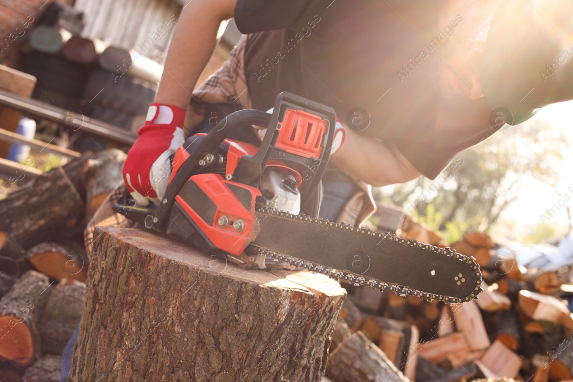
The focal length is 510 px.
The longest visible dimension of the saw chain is 35.6 centimeters.
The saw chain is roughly 8.6 centimeters across.
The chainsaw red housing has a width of 10.9 centimeters.
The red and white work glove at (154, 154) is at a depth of 97.7 centimeters.
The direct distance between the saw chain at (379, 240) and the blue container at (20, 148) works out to 227.4 centimeters.
